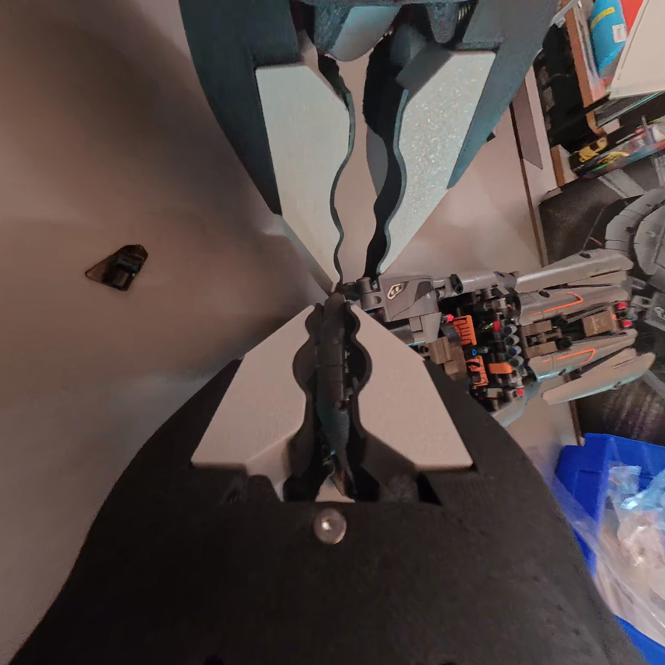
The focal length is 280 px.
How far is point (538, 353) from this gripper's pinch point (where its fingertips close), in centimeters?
16.8

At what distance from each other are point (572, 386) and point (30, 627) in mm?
326

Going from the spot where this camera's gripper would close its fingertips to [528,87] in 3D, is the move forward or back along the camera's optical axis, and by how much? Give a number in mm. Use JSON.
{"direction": "forward", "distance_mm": 361}

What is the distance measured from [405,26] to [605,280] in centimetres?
25.3

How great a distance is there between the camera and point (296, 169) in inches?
3.58

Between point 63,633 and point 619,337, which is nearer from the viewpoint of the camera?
point 63,633

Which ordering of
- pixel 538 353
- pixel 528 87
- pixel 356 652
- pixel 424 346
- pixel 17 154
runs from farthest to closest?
pixel 528 87 > pixel 538 353 > pixel 424 346 > pixel 17 154 > pixel 356 652

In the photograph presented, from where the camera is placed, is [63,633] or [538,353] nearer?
[63,633]

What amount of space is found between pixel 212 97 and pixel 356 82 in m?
0.219

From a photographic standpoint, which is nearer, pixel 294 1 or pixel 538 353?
pixel 294 1

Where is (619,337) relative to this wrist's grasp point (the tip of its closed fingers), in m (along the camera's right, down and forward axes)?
(0.230, 0.019, 0.072)

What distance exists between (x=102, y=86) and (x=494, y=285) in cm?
25.0

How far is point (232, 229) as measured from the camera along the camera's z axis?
5.96 inches

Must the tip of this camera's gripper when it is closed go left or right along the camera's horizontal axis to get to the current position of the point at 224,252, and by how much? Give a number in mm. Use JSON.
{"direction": "left", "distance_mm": 58}

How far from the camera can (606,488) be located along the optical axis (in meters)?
0.309

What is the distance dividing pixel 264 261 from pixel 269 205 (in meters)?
0.063

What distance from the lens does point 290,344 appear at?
101 millimetres

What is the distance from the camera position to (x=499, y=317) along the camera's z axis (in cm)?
20.3

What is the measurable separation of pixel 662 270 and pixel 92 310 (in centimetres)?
57.5

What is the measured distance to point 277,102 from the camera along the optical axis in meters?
0.076

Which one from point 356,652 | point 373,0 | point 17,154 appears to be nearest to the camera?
point 356,652

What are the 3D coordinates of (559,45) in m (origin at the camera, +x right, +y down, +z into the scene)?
(1.123, -1.417, 1.378)

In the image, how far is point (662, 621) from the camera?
212mm

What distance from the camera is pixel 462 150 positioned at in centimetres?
9.8

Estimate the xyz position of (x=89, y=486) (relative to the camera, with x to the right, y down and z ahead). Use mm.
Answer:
(-92, 58, 105)

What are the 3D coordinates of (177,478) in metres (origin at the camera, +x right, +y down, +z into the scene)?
(-0.033, 0.031, 0.060)

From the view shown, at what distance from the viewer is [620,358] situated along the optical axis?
0.748ft
